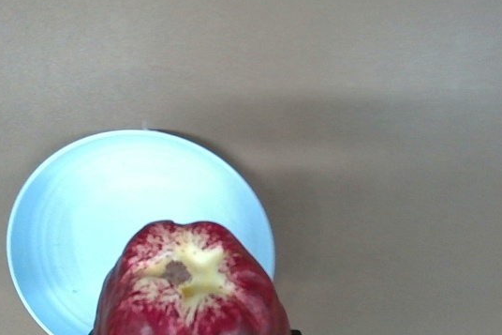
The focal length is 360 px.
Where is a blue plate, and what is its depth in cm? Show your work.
Pixel: (112, 182)
Edge pixels: (10, 269), (245, 182)
Apparent size = √((245 − 10)² + (269 − 182)²) = 251 px
True size ≈ 18.7 cm
Distance from the camera = focal length × true size ÷ apparent size = 360 × 18.7 ÷ 251 = 26.8 cm
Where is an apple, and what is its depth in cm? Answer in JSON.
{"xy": [191, 334], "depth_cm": 9.4}
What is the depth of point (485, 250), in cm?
30.8
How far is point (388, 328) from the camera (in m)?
0.331
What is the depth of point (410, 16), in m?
0.248
